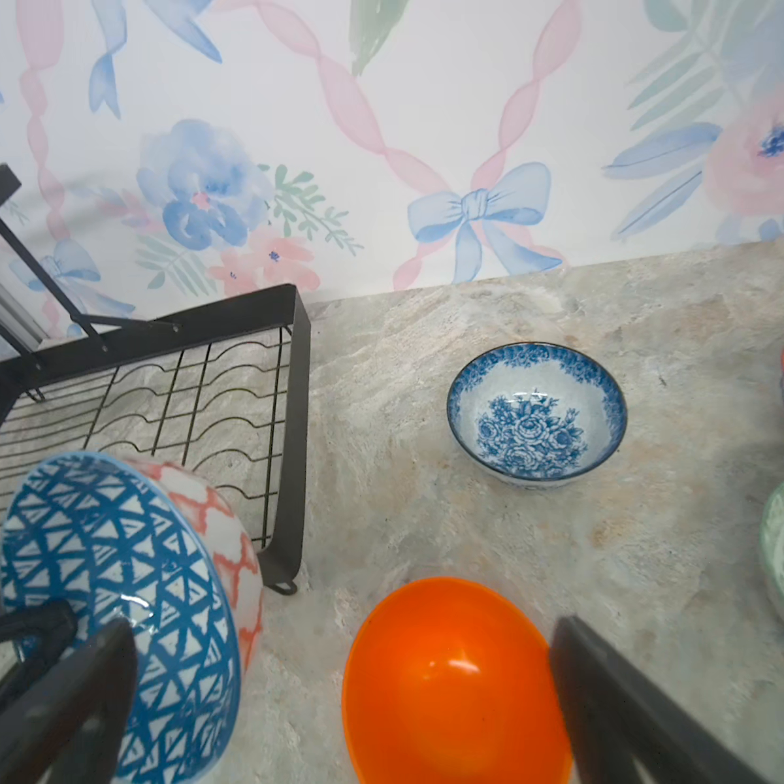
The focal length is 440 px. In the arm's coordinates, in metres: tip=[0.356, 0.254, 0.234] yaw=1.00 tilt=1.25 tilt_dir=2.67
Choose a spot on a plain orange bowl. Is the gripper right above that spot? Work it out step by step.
Plain orange bowl: at (451, 684)
Where the gripper would land: (439, 762)
Offset right in the picture ≈ 0.011 m
Offset up in the picture ≈ 0.035 m
Picture right, in the arm's axes = (cos(yaw), sin(yaw)) = (cos(1.00), sin(1.00)) = (0.540, 0.841)
Picture up, in the arm's axes = (-sin(yaw), cos(yaw)) = (-0.841, 0.540)
Move = offset right × picture right + offset up × picture up = 0.011 × (0.540, 0.841) + 0.035 × (-0.841, 0.540) = (-0.023, 0.028) m
New position = tip + move = (0.356, 0.254) + (-0.023, 0.028) = (0.333, 0.282) m
Distance to move = √((-0.023)² + 0.028²) = 0.036 m
Lined up (within 0.02 m)? 0.036 ≥ 0.02, so no
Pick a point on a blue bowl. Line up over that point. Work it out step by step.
Blue bowl: at (117, 576)
Where the gripper would land: (439, 762)
Offset right in the picture ≈ -0.122 m
Offset up in the picture ≈ 0.055 m
Picture right, in the arm's axes = (cos(yaw), sin(yaw)) = (cos(1.00), sin(1.00)) = (0.540, 0.841)
Picture up, in the arm's axes = (-sin(yaw), cos(yaw)) = (-0.841, 0.540)
Move = offset right × picture right + offset up × picture up = -0.122 × (0.540, 0.841) + 0.055 × (-0.841, 0.540) = (-0.112, -0.073) m
New position = tip + move = (0.356, 0.254) + (-0.112, -0.073) = (0.244, 0.181) m
Distance to move = √((-0.112)² + (-0.073)²) = 0.134 m
Lined up already (within 0.02 m)? 0.134 ≥ 0.02, so no
